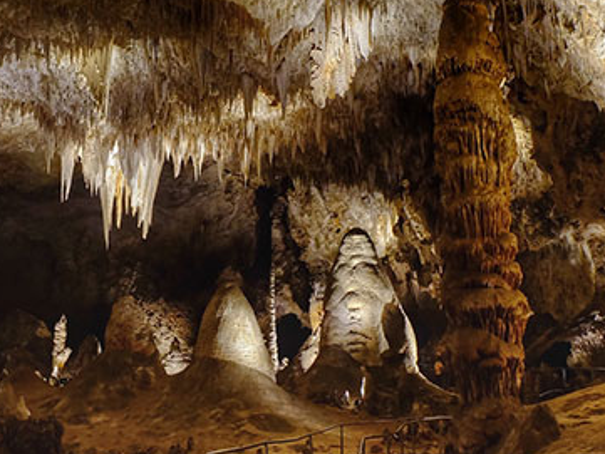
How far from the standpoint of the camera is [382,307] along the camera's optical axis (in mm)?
16169

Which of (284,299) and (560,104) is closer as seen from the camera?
(560,104)

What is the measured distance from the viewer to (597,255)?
16659 millimetres

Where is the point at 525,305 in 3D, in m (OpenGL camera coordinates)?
(2.60, -0.91, -8.62)

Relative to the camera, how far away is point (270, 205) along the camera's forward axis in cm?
1969

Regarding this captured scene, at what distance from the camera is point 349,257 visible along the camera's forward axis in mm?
16653

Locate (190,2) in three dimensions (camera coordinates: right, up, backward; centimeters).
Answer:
(-151, 301, -965)

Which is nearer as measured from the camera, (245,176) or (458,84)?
(458,84)

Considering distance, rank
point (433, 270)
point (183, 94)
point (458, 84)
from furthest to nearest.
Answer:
point (433, 270) > point (183, 94) > point (458, 84)

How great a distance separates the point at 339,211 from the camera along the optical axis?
1773cm

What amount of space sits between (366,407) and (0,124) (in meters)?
9.60

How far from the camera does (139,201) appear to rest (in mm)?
13690

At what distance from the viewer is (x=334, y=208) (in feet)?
58.3

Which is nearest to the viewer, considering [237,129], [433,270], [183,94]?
[183,94]

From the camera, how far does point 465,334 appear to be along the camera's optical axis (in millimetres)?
8395

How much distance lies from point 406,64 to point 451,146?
438cm

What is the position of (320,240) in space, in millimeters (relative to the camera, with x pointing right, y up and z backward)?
(452, -327, -18300)

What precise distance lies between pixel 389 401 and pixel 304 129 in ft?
18.9

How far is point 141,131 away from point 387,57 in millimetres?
4478

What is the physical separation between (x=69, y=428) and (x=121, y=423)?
3.04 feet

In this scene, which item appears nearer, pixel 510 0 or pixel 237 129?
pixel 510 0

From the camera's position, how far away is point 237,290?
51.2 feet

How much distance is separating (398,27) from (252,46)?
233 centimetres
